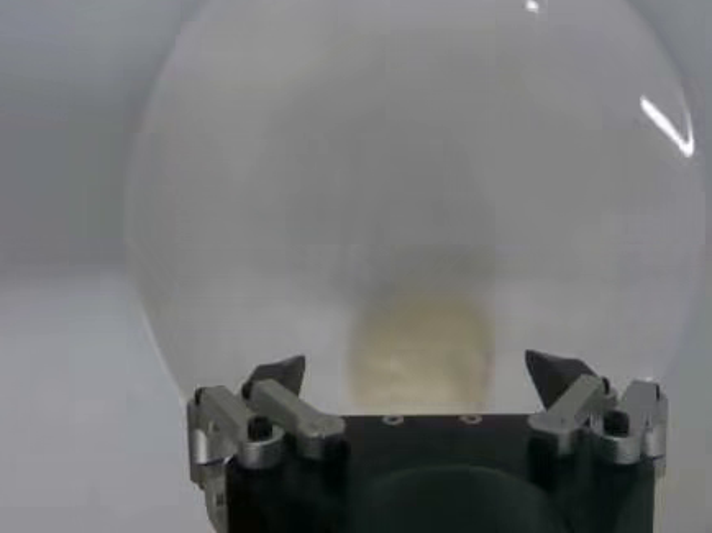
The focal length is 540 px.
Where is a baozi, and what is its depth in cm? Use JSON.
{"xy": [424, 351], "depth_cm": 30.0}
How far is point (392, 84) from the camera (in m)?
0.28
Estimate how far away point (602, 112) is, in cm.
31.1
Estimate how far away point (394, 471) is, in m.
0.14
